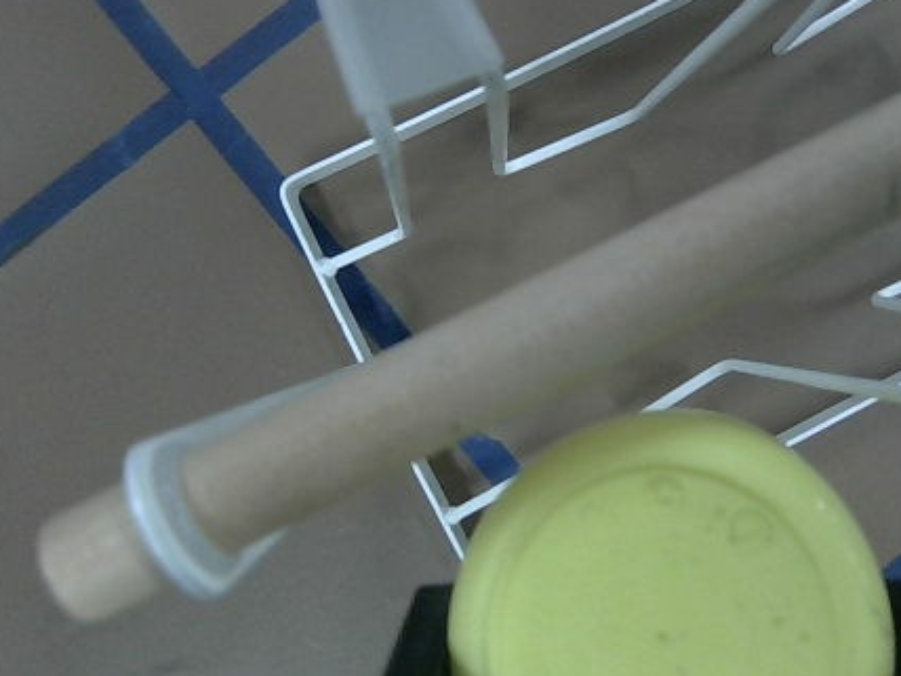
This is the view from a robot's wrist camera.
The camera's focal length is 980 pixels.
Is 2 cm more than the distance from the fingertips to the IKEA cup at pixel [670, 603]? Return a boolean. false
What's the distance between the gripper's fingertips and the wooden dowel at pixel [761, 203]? approx. 3.3 in
